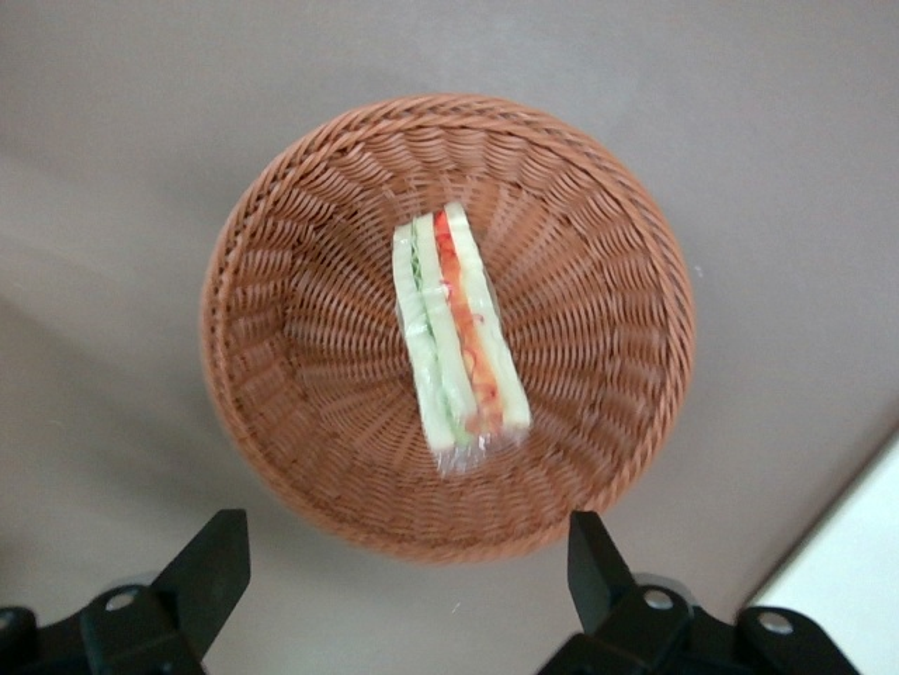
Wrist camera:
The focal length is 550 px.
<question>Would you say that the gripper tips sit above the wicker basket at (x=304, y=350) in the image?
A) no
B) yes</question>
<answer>A)</answer>
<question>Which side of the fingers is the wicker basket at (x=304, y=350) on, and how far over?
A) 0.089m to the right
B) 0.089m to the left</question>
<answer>B)</answer>
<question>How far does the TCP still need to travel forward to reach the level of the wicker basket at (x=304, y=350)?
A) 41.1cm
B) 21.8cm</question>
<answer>B)</answer>
